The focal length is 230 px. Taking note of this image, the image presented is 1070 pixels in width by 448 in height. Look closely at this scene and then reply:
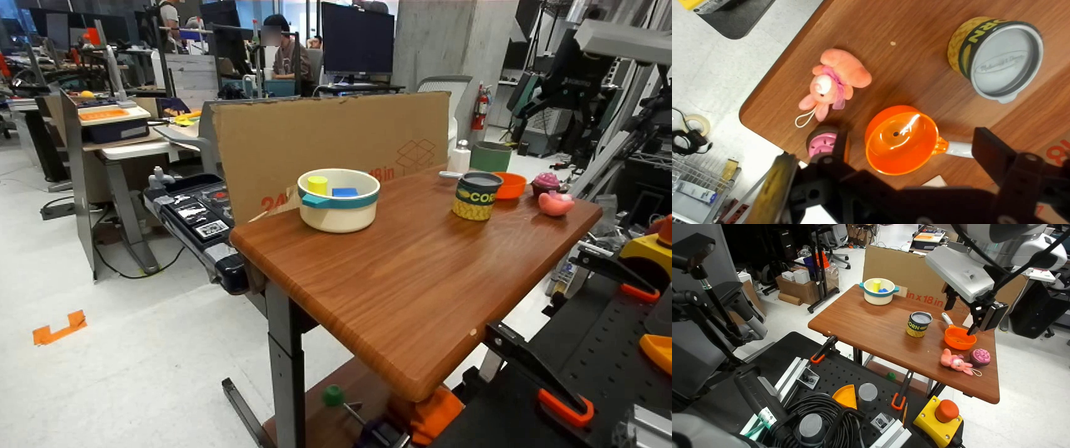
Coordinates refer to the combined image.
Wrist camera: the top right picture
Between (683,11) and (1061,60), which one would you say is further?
(683,11)

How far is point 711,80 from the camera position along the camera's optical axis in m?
0.958

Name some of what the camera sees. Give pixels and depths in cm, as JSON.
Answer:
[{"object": "orange pan", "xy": [884, 151], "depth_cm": 29.4}, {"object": "rabbit plush", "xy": [838, 76], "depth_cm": 22.6}, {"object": "lid", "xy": [1008, 62], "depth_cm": 20.3}]

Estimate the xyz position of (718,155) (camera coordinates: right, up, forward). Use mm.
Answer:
(-749, -214, 1123)

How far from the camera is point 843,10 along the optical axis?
8.77 inches

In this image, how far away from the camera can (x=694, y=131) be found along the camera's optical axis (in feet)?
3.413

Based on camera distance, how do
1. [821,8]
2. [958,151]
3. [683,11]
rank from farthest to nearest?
1. [683,11]
2. [958,151]
3. [821,8]

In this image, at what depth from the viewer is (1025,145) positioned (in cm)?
32.1

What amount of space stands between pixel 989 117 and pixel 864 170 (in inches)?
9.85

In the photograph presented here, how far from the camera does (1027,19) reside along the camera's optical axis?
0.241 meters

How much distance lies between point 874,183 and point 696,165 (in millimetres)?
1367

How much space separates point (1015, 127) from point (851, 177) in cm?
29.1

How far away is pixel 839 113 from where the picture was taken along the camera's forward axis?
27.1cm

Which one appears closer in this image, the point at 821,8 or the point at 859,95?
the point at 821,8

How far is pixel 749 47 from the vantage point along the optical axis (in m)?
0.911

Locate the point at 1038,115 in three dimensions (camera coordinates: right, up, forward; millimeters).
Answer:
(221, -5, 300)

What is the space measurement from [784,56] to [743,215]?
0.855 metres

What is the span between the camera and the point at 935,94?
272 millimetres
